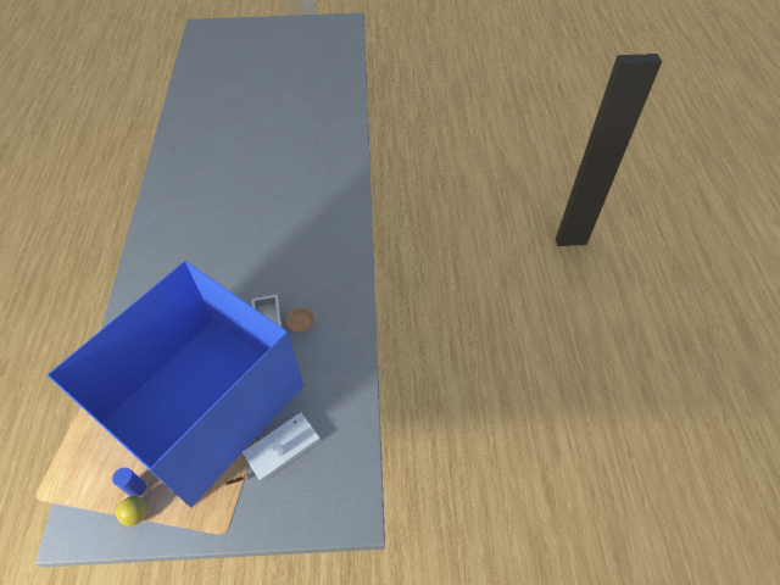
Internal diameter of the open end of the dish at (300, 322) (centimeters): 4.9
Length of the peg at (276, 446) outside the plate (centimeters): 2.9
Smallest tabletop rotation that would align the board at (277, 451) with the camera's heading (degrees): 53
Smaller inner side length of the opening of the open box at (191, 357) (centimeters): 22.6
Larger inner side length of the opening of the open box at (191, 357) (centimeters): 25.9
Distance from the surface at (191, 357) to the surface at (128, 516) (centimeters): 29.1
